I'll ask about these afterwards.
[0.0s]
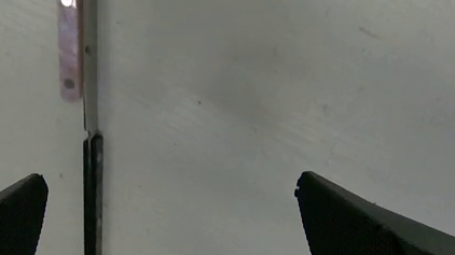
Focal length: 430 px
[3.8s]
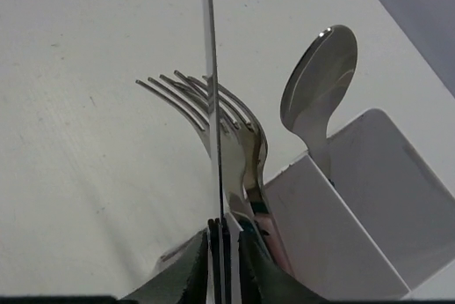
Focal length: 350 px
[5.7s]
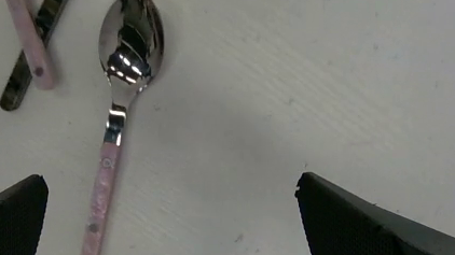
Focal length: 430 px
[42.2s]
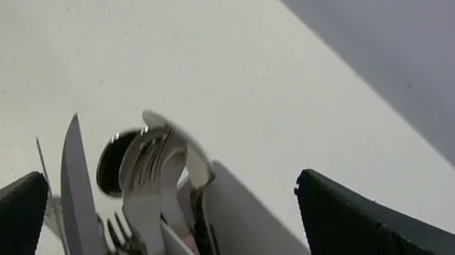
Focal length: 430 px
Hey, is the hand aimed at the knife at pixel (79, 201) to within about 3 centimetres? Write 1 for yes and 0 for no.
0
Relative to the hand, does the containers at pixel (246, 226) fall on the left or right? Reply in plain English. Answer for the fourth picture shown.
It's right for the containers at pixel (246, 226).
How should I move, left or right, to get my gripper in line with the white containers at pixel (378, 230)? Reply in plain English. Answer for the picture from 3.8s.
I'm going with right.
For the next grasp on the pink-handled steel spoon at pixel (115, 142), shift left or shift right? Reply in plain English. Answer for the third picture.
It's left for the pink-handled steel spoon at pixel (115, 142).
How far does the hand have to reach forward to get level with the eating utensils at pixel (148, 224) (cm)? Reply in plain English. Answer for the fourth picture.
Looks like 3.2 centimetres.
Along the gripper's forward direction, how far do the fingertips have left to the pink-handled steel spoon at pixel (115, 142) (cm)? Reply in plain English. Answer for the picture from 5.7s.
Roughly 8.7 centimetres ahead of the tips.
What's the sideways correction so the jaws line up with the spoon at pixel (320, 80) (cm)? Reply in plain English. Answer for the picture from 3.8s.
Should be 4.3 centimetres right.
